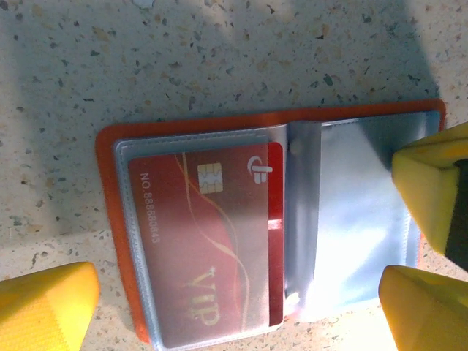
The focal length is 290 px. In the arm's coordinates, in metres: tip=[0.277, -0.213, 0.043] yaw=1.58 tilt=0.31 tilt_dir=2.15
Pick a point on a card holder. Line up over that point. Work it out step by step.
Card holder: pixel (338, 223)
Spot straight below the gripper: (224, 247)
Gap right in the image ~ 0.049 m
Gap up in the image ~ 0.005 m
Image right, in the arm's axes = (cos(yaw), sin(yaw)) = (cos(1.58), sin(1.58)) = (-0.009, 1.000)
Image up, in the arm's axes = (-sin(yaw), cos(yaw)) = (-1.000, -0.009)
Move = gap right * image right + gap up * image up = 0.049 * (-0.009, 1.000) + 0.005 * (-1.000, -0.009) = (-0.005, 0.049) m
Target = tip + move = (0.277, -0.213) + (-0.005, 0.049) = (0.272, -0.164) m
Length of the move = sqrt((-0.005)**2 + 0.049**2) = 0.049 m
Lined up to begin with (within 0.02 m)? 0.049 >= 0.02, so no
